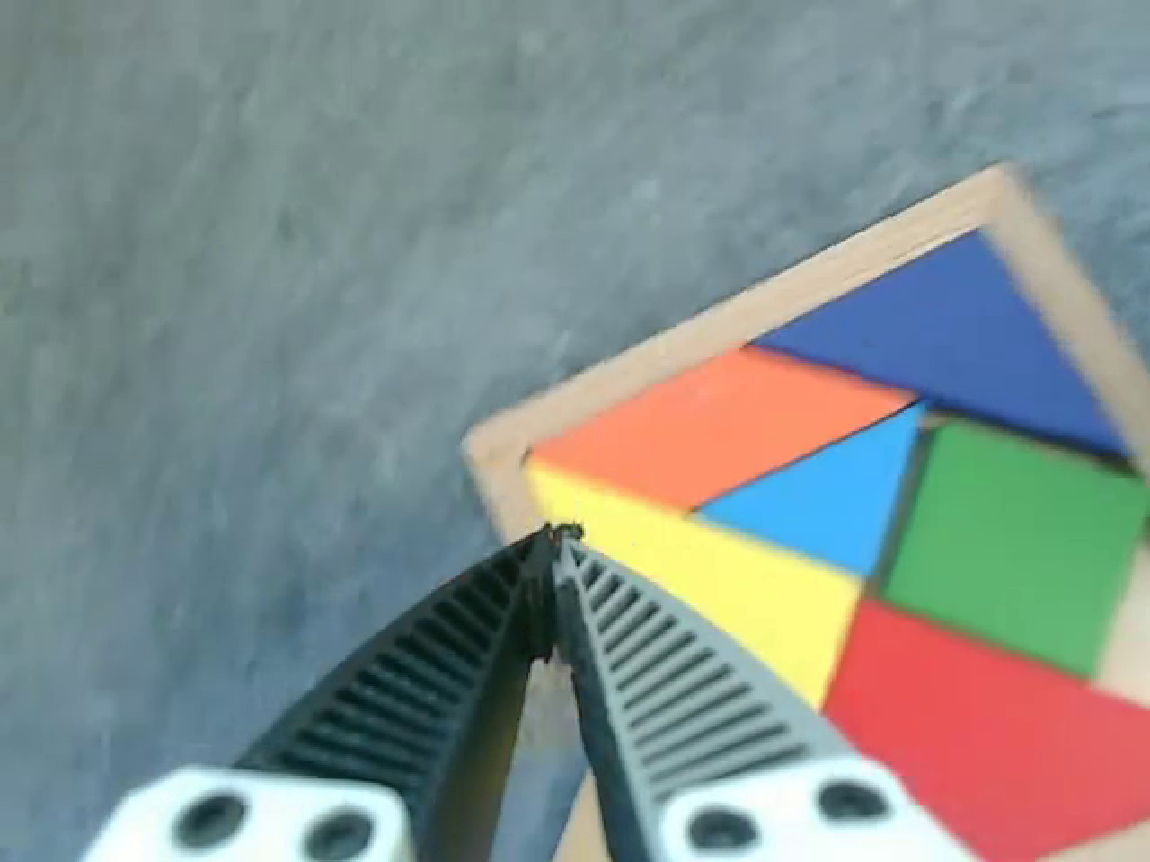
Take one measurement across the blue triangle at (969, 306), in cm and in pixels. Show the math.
Physical size ≈ 3.2 cm
Edge pixels: (938, 402), (990, 244)
Apparent size = sqrt((990 - 938)^2 + (402 - 244)^2) = 166 px
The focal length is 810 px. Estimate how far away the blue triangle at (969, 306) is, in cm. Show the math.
Depth = focal length * physical size / apparent size = 810 * 3.2 / 166 = 15.6 cm
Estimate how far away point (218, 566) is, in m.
0.200
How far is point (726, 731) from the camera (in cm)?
8.5
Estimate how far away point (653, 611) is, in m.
0.106
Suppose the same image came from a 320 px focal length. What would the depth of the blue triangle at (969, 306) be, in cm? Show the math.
Depth = focal length * physical size / apparent size = 320 * 3.2 / 166 = 6.2 cm
